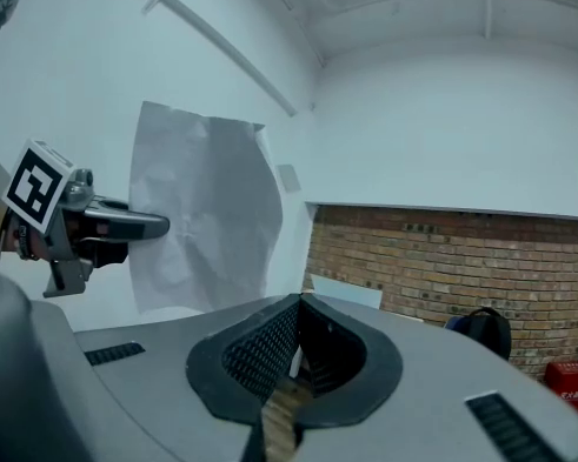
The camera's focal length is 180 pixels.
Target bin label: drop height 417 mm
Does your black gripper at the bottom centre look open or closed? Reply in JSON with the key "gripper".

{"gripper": "closed"}

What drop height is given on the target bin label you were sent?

417 mm

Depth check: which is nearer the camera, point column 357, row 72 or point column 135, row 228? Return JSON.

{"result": "point column 135, row 228"}

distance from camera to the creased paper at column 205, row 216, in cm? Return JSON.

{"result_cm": 22.3}

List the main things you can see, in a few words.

Grey sheet, patterned marker, grippers, brick wall, black bag, red object

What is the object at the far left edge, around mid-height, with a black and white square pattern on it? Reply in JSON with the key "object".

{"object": "white block with a black and white fiducial marker"}

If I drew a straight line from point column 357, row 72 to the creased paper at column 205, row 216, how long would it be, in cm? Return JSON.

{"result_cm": 190.1}

